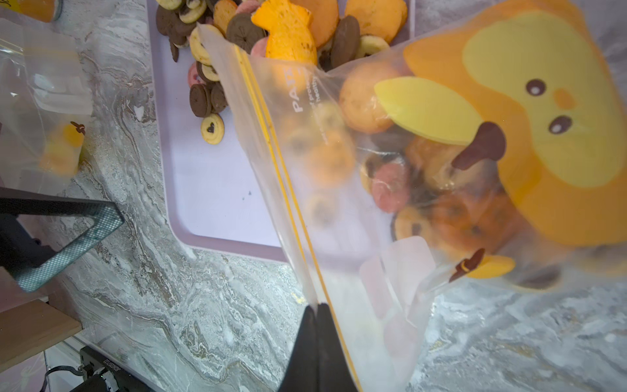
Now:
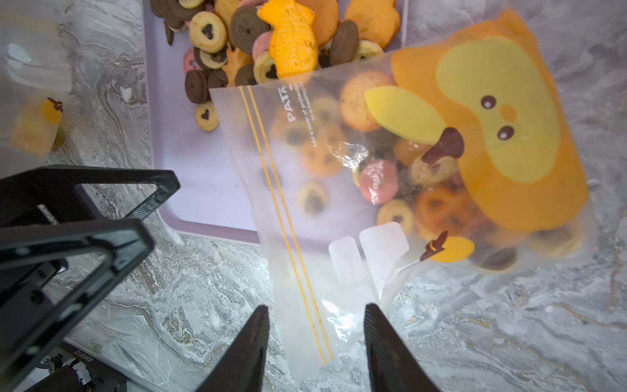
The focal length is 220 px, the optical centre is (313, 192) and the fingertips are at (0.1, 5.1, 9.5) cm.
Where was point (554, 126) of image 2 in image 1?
[617, 116]
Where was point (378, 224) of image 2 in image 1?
[398, 238]
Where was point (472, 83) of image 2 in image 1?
[511, 66]
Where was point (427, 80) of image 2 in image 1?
[453, 68]
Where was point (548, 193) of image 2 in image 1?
[617, 200]
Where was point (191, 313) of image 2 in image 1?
[205, 327]
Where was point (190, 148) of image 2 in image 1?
[198, 161]
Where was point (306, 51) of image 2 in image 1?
[304, 53]
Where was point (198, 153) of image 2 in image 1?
[205, 165]
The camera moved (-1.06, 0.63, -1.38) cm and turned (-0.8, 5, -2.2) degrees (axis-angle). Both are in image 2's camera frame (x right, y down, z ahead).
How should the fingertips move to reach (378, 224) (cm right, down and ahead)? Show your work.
In image 1: (398, 238)
Lens distortion: small, but non-square pixels can throw off triangulation
Depth by eye ≈ 14.9 cm
Right of the camera = (x − centre x) × depth / focal length = (378 − 313) × 14.9 / 220 = 4.4 cm
Down from the camera = (y − centre y) × depth / focal length = (224 − 192) × 14.9 / 220 = 2.2 cm
From the fingertips = (right, down, depth) − fingertips = (4.4, 2.2, 14.9) − (0.1, 5.1, 9.5) = (4.3, -2.9, 5.4) cm
Would closing now pinch that exact spot? no
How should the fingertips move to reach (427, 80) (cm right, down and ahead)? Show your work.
In image 1: (453, 68)
Lens distortion: small
Corrected for the turn = (453, 68) rotated by (0.8, -5, 2.2) degrees = (433, 75)
Parallax in x = 433 − 427 = 6 px, too small to triangulate
Depth by eye ≈ 13.6 cm
Right of the camera ≈ 7.0 cm
Down from the camera ≈ -6.4 cm
From the fingertips = (right, down, depth) − fingertips = (7.0, -6.4, 13.6) − (0.1, 5.1, 9.5) = (6.9, -11.5, 4.1) cm
Would closing now pinch that exact spot? no
